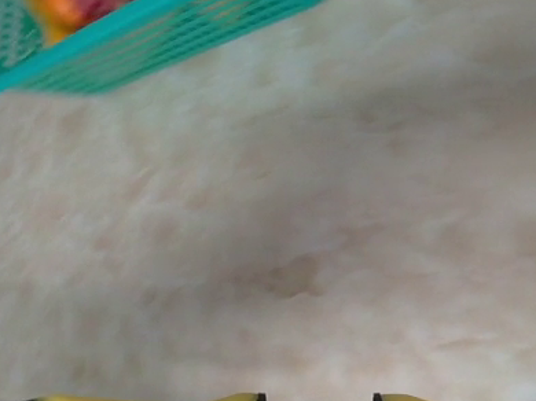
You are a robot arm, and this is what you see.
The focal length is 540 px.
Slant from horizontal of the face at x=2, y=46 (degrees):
76°
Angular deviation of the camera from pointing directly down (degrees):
43°
